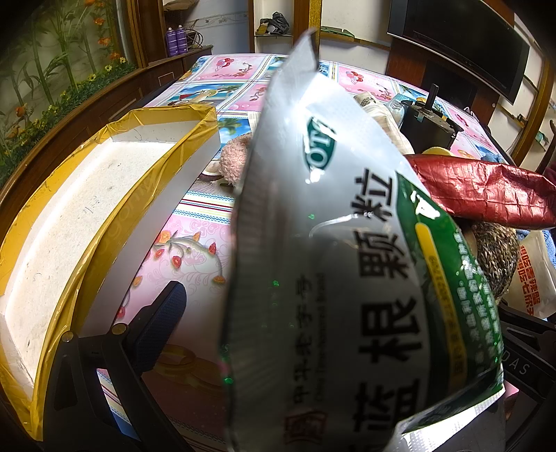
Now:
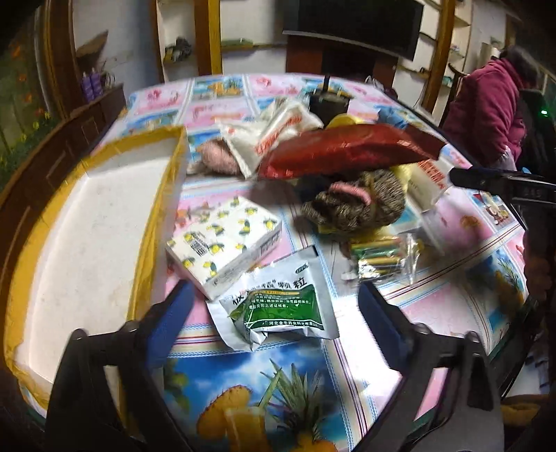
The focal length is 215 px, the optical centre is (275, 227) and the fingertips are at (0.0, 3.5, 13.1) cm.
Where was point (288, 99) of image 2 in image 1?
[374, 102]
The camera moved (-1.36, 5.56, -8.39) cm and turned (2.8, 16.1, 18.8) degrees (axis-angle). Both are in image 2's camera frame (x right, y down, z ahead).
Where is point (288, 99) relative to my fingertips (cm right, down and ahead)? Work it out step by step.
Same point in image 1: (374, 102)
Lens distortion: too large to triangulate
Depth by eye ≈ 23.4 cm
Right of the camera ≈ 1.6 cm
Down from the camera ≈ -15.9 cm
From the fingertips = (right, down, depth) - fingertips = (1.6, -15.9, 23.4) - (0.0, 3.5, 13.1) = (1.6, -19.4, 10.3) cm
Between the fingers? no
